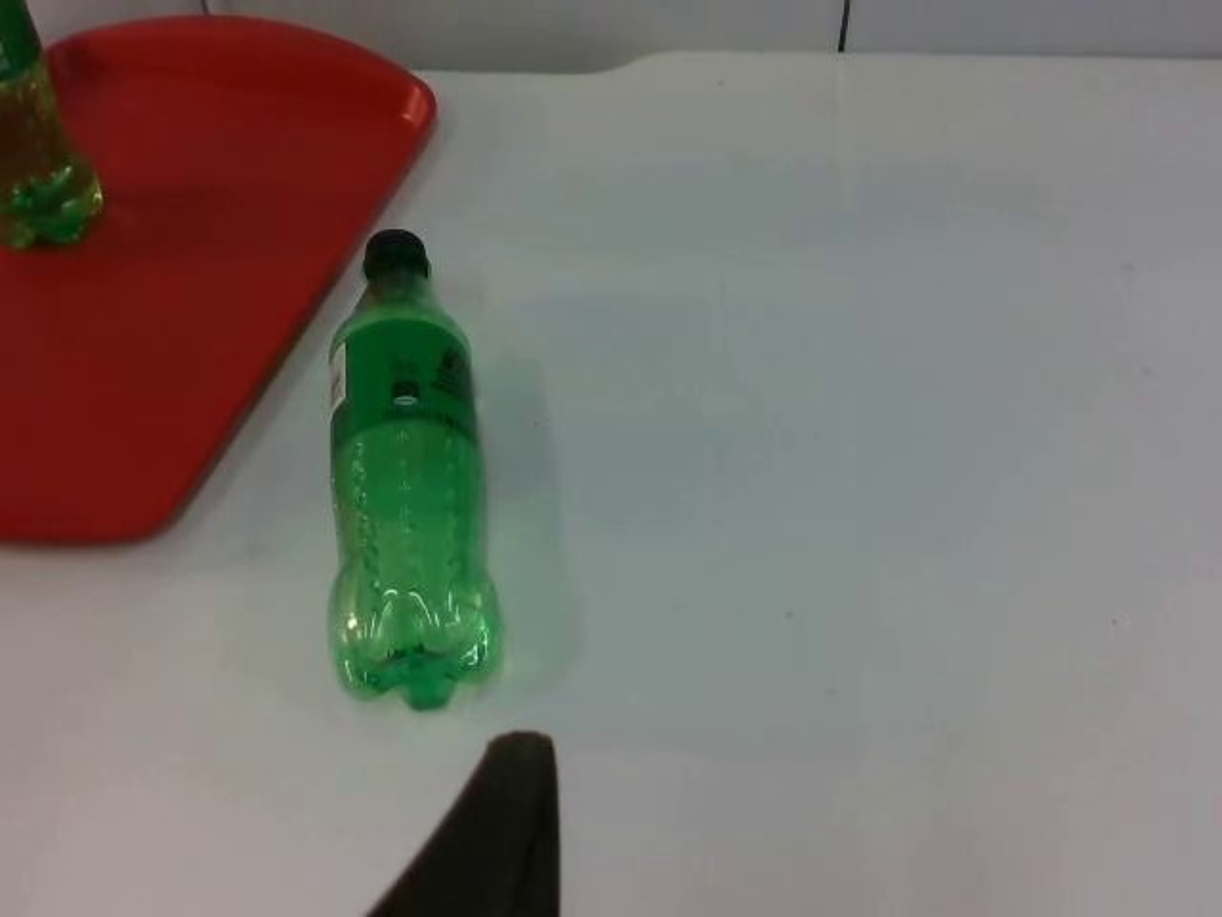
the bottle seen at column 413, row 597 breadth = 6 cm
